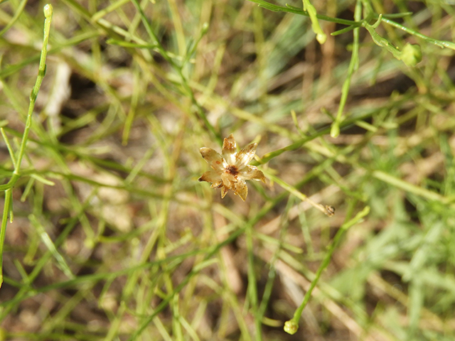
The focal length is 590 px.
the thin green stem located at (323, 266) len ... 2.4 cm
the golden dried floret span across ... 1.2 cm
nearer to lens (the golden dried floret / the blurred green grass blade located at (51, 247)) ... The golden dried floret
